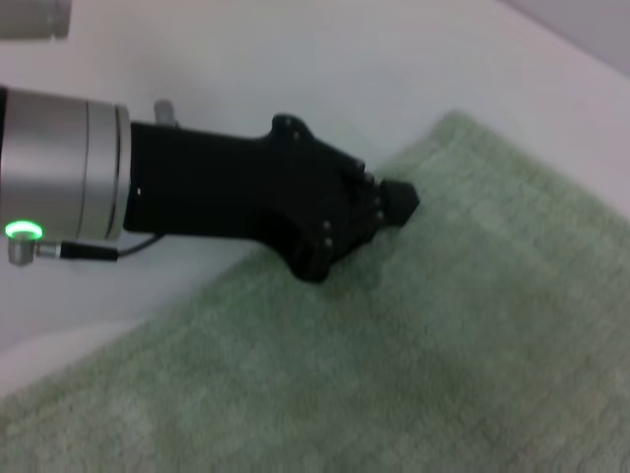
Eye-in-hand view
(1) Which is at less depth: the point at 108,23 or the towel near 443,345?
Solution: the towel near 443,345
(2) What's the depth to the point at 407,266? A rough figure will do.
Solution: 30 centimetres
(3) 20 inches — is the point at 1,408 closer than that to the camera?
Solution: yes
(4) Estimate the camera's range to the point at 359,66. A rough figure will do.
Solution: 39 centimetres
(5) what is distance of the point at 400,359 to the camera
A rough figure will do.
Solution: 27 centimetres
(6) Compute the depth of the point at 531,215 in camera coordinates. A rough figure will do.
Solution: 31 centimetres
